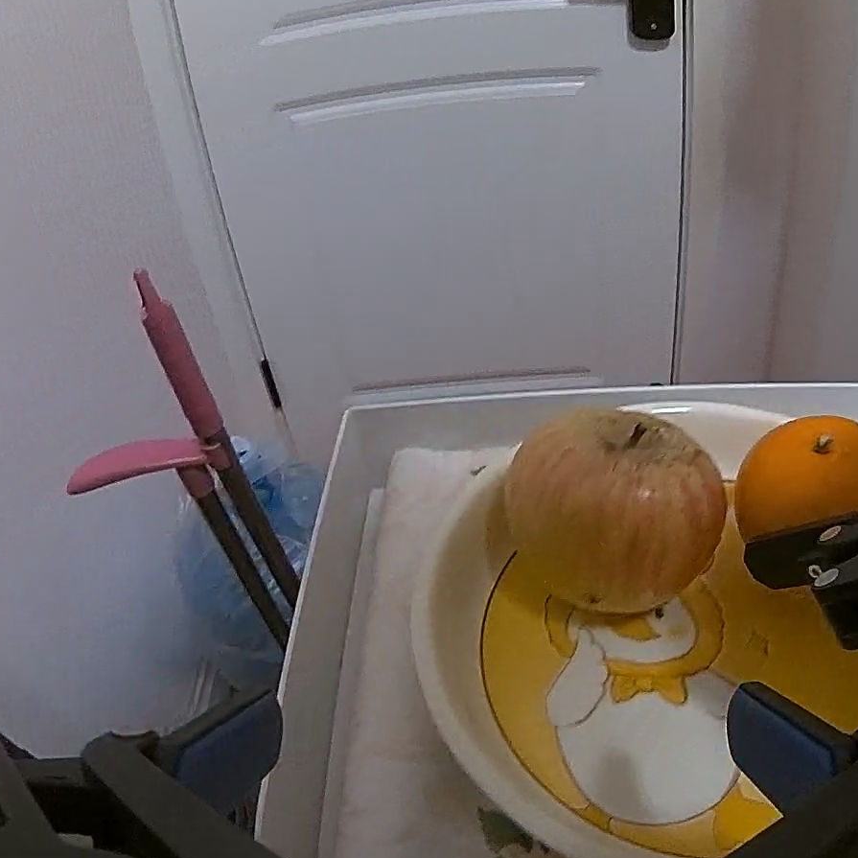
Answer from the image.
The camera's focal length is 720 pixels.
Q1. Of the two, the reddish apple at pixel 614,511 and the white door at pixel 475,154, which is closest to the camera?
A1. reddish apple

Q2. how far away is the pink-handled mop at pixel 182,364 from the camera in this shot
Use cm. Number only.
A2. 37.9

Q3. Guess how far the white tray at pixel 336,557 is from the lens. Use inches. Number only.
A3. 10.0

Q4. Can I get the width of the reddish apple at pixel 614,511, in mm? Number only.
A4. 72

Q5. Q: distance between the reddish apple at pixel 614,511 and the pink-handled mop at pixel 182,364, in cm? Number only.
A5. 29.3

